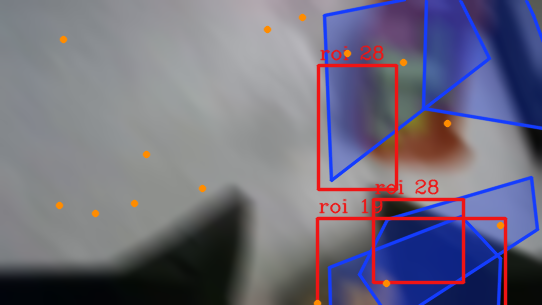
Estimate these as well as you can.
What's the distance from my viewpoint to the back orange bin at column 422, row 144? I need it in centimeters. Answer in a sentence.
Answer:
The z-distance from the camera to the back orange bin at column 422, row 144 is 32.3 cm.
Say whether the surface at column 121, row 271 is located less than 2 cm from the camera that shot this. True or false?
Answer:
false
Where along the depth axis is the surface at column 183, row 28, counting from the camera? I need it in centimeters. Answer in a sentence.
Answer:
From the lens, the surface at column 183, row 28 is about 31.8 cm away.
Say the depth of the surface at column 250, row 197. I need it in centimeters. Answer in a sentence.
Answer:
Looking through the camera, the surface at column 250, row 197 is about 33.7 cm away.
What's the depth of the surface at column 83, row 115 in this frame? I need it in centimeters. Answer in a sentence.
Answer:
The distance between the camera and the surface at column 83, row 115 comes out to 32.8 cm.
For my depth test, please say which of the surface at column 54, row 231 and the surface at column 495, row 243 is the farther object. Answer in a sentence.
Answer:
Of the surface at column 54, row 231 and the surface at column 495, row 243, the camera is farther from the surface at column 54, row 231.
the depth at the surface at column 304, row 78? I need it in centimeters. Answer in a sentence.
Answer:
Looking through the camera, the surface at column 304, row 78 is about 32.3 cm away.
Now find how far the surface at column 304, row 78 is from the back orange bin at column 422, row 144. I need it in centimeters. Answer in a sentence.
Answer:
The 3D distance between the back orange bin at column 422, row 144 and the surface at column 304, row 78 comes to 14.6 cm.
